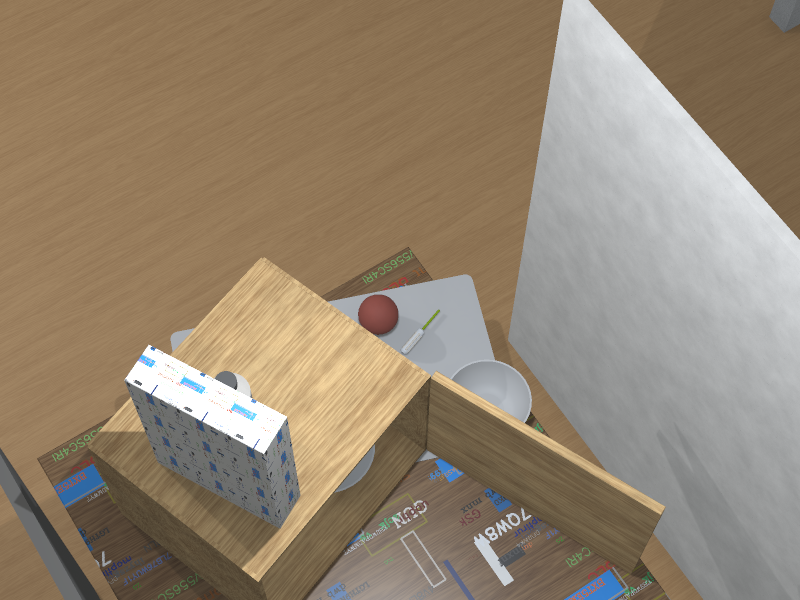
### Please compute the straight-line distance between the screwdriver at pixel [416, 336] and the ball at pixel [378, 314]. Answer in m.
Roughly 0.08 meters

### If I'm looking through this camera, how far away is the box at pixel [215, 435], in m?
Roughly 1.77 meters

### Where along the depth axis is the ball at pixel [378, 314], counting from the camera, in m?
Roughly 2.38 meters

